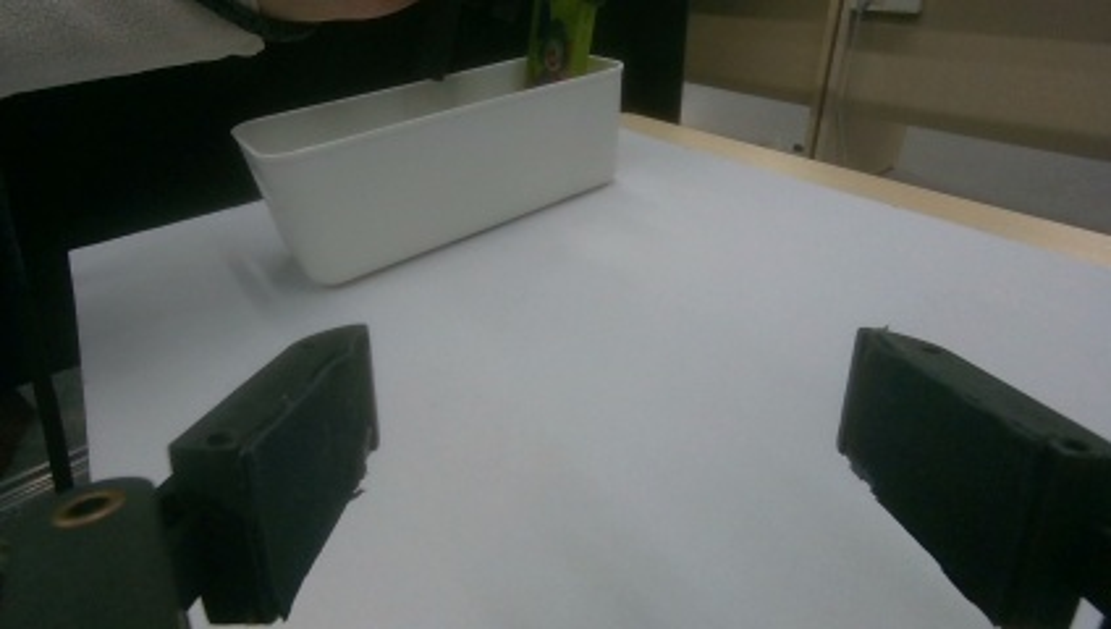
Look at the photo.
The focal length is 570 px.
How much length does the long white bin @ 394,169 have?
about 255 mm
